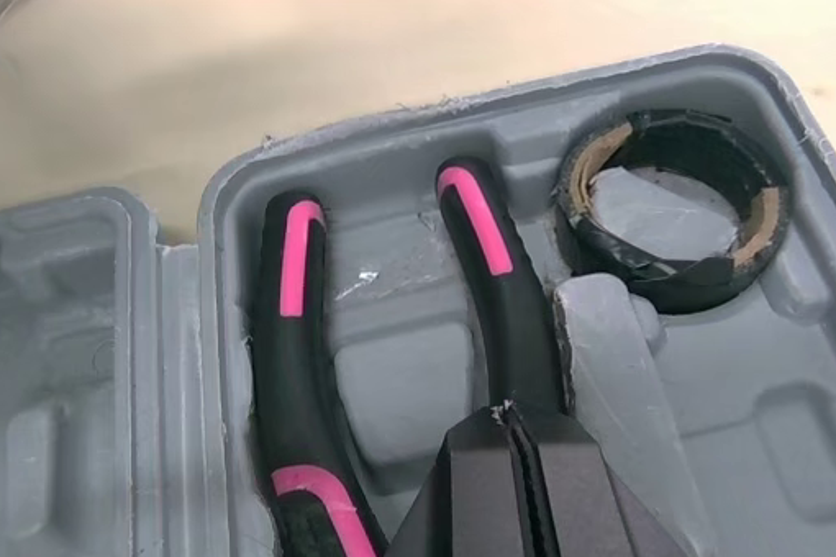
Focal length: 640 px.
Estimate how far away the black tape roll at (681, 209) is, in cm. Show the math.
True span ≈ 4.3 cm
Edge pixels: (573, 149), (769, 258)
Span in the image = √((769 − 573)² + (258 − 149)²) = 224 px
Depth = focal length × true span ÷ span in the image = 640 × 4.3 ÷ 224 = 12.3 cm
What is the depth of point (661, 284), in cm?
11.8
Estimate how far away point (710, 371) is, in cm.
11.4
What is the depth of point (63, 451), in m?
0.12
